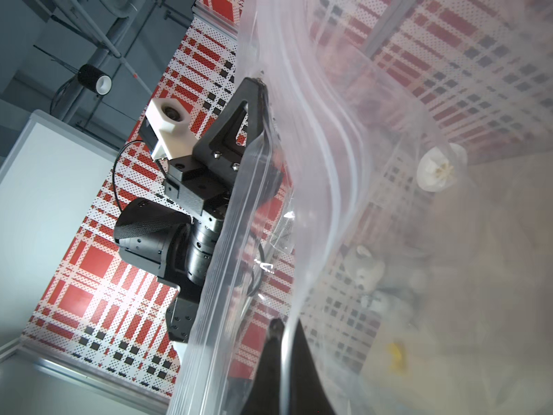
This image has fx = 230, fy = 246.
Seen from the camera, pixel (86, 218) lies at a depth of 69.0 cm.
The distance between the lens and pixel (36, 226) is 70.3 cm.
The photo places pixel (114, 320) at a depth of 69.8 cm.
From the viewpoint of this photo, pixel (23, 205) is 69.8 cm away.
Measured from the camera, the farther of pixel (172, 181) and pixel (281, 288) is pixel (172, 181).
In camera coordinates, pixel (272, 366) has a depth of 7.2 cm.
Pixel (272, 366) and pixel (36, 226) are 95.0 cm apart.
